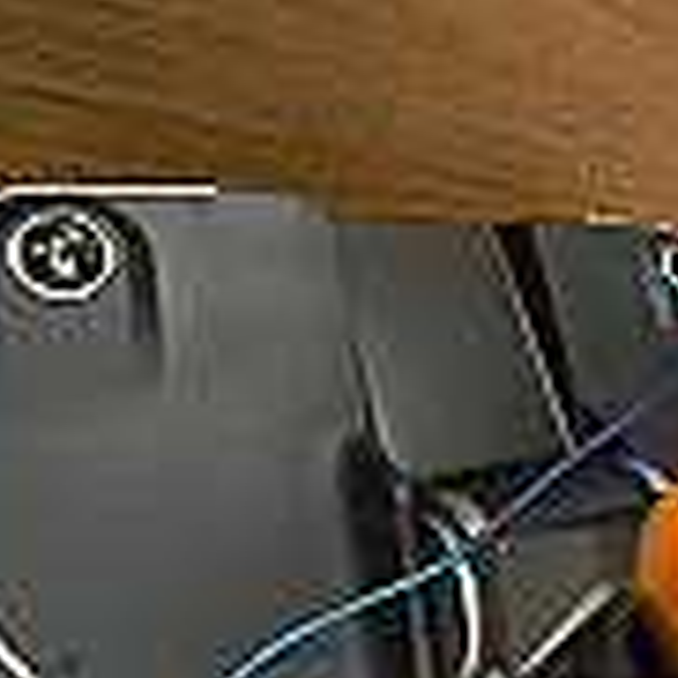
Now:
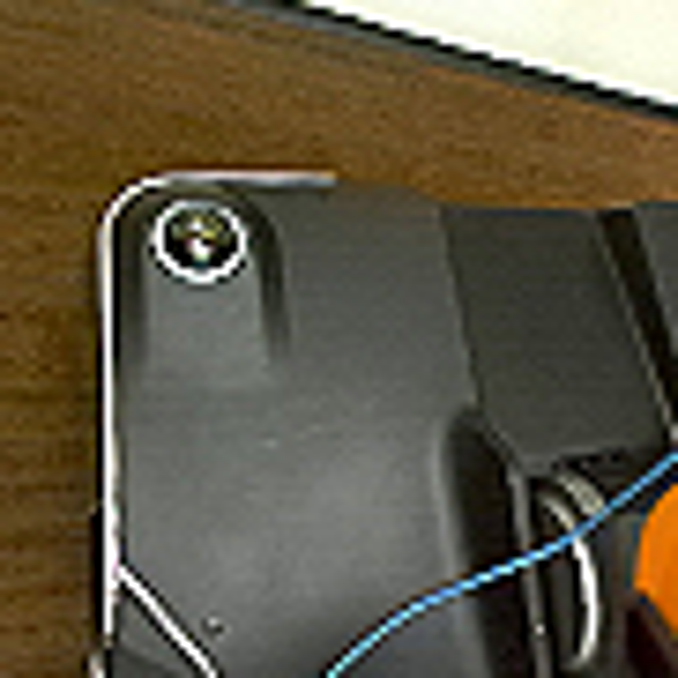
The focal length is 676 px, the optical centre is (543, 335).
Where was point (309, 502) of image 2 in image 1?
[181, 528]
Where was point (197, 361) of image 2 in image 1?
[57, 382]
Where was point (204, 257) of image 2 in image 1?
[67, 272]
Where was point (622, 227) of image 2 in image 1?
[518, 239]
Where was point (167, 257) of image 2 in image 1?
[25, 273]
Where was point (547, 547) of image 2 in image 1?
[428, 569]
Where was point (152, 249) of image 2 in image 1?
[8, 265]
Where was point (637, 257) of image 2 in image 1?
[534, 271]
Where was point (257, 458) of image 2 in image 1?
[123, 483]
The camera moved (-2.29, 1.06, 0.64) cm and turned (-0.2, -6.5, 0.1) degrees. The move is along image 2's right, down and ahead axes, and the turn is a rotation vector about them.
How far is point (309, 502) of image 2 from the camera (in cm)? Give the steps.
Same point in image 1: (181, 528)
Lens distortion: small
Without the rotation = (181, 528) rotated by (0.2, 6.5, -0.1) degrees = (275, 516)
Shift in x = 275 − 309 = -34 px
Pixels from centre = 275 − 543 = -268 px
Depth = (focal length × move right − pixels from centre × move ahead) ÷ shift = (676 × (-2.29) − (-268) × 0.64) ÷ (-34) = (-1548.04 − (-171.52)) ÷ (-34) = -1376.52 ÷ (-34) = 40.5 cm
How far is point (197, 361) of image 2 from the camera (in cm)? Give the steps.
Same point in image 1: (57, 382)
Lens distortion: small
Without the rotation = (57, 382) rotated by (0.2, 6.5, -0.1) degrees = (165, 377)
Shift in x = 165 − 197 = -32 px
Pixels from centre = 165 − 543 = -378 px
Depth = (focal length × move right − pixels from centre × move ahead) ÷ shift = (676 × (-2.29) − (-378) × 0.64) ÷ (-32) = (-1548.04 − (-241.92)) ÷ (-32) = -1306.12 ÷ (-32) = 40.8 cm
